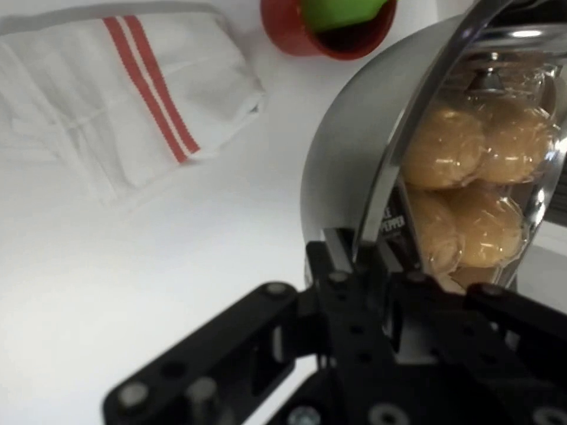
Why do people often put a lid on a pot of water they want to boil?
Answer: A lid keeps heat in, so the water boils sooner.
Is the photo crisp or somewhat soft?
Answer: The photo is somewhat soft, with little fine detail.
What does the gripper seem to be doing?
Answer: It seems to be gripping the rim of a metal bowl, perhaps to move or tilt it.
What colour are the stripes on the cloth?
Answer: The stripes on the cloth are red.
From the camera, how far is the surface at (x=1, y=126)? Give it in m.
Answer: 0.303 meters
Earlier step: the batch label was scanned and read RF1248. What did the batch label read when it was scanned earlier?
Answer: The batch label read RF1248.
